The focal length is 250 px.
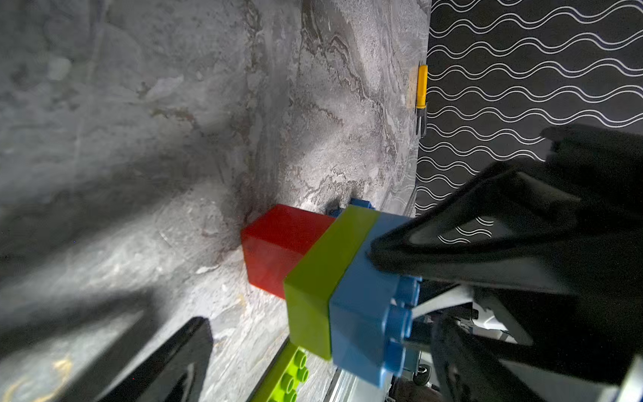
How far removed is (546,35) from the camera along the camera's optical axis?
467mm

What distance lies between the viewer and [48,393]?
2.84 inches

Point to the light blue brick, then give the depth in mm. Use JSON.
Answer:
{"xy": [360, 318], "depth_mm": 89}

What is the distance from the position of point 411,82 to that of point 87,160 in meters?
0.46

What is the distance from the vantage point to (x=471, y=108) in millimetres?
576

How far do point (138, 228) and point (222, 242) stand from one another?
0.04m

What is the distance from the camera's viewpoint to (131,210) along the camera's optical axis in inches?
3.21

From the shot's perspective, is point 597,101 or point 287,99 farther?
point 597,101

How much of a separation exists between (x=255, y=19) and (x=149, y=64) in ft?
0.18

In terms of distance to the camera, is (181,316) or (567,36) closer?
(181,316)

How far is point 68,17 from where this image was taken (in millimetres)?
60

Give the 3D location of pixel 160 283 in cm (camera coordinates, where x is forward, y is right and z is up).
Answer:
(9.5, -5.9, -2.8)

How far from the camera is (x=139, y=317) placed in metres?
0.09

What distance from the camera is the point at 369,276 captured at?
0.333 ft

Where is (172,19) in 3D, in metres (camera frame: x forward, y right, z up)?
(0.081, -0.049, 0.056)

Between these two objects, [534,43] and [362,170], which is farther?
[534,43]

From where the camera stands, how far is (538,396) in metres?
0.06

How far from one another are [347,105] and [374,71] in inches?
3.00
